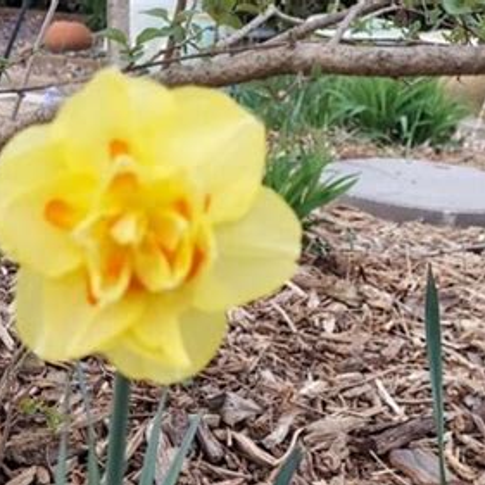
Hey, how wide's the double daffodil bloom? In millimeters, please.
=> 91 millimetres
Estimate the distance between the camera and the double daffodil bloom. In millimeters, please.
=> 559 millimetres
